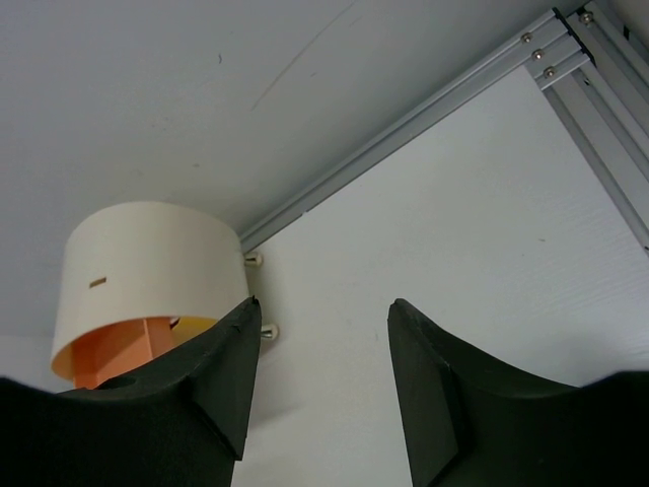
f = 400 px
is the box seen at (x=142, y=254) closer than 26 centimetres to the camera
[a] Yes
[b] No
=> b
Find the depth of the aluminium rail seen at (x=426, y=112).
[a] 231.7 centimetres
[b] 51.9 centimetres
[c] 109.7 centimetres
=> b
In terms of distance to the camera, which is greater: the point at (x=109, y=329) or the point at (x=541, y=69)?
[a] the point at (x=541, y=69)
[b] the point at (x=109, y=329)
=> b
